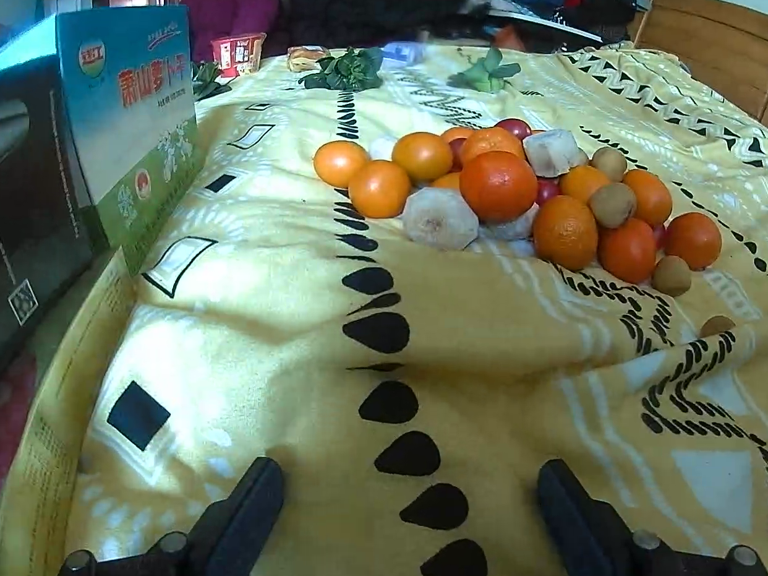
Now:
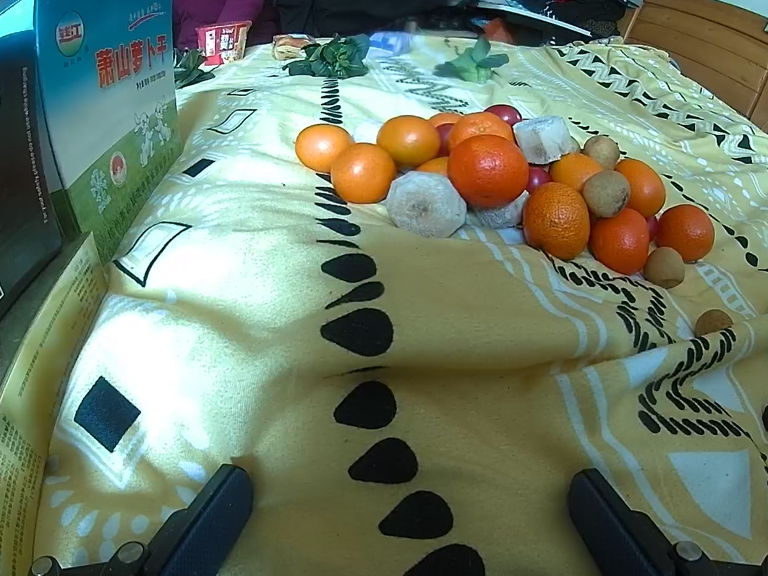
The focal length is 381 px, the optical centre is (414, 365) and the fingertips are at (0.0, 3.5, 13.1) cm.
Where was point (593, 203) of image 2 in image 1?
[600, 215]
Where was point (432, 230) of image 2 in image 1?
[446, 244]
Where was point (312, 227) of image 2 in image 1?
[332, 242]
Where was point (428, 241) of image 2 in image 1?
[442, 255]
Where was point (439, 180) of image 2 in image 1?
[452, 195]
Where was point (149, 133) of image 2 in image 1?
[172, 149]
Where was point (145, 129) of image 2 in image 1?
[167, 145]
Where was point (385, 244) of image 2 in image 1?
[401, 258]
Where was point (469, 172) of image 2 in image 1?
[480, 188]
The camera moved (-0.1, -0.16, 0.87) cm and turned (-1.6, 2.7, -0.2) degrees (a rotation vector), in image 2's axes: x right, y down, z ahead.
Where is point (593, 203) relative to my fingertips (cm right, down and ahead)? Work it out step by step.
Match in image 1: (600, 215)
Lens distortion: too large to triangulate
Depth ≈ 17.2 cm
Right of the camera ≈ 9.5 cm
Down from the camera ≈ -8.6 cm
From the fingertips = (right, down, depth) − fingertips = (9.5, -8.6, 17.2) − (0.0, 3.5, 13.1) = (9.5, -12.1, 4.1) cm
Would the fingertips close on that exact spot? no
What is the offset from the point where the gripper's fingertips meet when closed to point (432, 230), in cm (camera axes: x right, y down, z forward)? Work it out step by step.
Match in image 1: (446, 244)
Lens distortion: small
With the camera's turn undone = (446, 244) rotated by (1.6, -2.7, 0.2) degrees = (429, 233)
Disparity in x = 429 − 432 = -3 px, too small to triangulate
Depth ≈ 17.9 cm
Right of the camera ≈ 0.9 cm
Down from the camera ≈ -6.6 cm
From the fingertips = (right, down, depth) − fingertips = (0.9, -6.6, 17.9) − (0.0, 3.5, 13.1) = (0.9, -10.1, 4.8) cm
Would the fingertips close on that exact spot? no
